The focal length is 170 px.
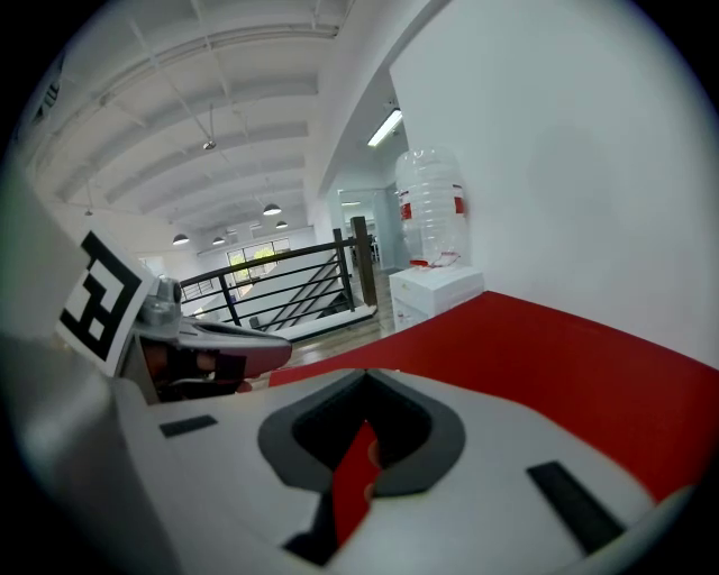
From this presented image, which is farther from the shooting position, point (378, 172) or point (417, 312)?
point (378, 172)

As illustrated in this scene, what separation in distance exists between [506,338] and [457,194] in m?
0.47

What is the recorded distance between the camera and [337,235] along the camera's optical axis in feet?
10.67

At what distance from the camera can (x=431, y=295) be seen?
519 millimetres

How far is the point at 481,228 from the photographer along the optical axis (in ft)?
1.83

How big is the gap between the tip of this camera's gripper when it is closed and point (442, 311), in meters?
0.51

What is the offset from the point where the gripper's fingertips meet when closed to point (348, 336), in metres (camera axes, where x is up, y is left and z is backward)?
(-0.556, 0.164, -1.832)

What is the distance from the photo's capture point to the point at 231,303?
1.65m

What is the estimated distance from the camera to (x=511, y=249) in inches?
18.41

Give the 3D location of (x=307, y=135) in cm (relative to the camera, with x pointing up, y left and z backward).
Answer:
(346.6, 129.8, -305.5)

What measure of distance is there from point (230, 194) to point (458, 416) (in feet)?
22.81

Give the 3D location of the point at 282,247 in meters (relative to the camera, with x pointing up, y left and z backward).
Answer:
(1.210, 2.625, -5.127)

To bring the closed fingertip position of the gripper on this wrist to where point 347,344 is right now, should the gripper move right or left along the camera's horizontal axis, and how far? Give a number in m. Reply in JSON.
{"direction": "left", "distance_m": 0.164}

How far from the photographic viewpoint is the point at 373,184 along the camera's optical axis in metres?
4.36

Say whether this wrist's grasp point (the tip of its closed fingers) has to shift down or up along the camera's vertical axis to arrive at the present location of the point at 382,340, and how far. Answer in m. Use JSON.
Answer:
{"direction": "down", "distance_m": 0.101}

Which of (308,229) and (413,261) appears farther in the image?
(308,229)

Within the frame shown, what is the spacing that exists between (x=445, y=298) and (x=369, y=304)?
185.7cm

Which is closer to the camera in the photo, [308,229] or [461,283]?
[461,283]

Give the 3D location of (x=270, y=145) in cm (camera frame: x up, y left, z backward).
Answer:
(336.9, 224.8, -308.6)

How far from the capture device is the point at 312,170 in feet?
10.76

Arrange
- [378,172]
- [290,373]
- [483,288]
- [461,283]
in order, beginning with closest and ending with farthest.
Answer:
[290,373] < [461,283] < [483,288] < [378,172]

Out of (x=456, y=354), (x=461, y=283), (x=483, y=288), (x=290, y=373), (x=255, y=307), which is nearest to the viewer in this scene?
(x=456, y=354)

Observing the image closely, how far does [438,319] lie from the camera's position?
1.619 feet

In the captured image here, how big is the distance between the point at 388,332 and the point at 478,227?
1.53 meters

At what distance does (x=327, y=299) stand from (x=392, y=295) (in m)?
2.11

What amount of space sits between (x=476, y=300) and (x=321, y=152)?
304.7cm

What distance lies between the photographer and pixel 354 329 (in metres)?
2.07
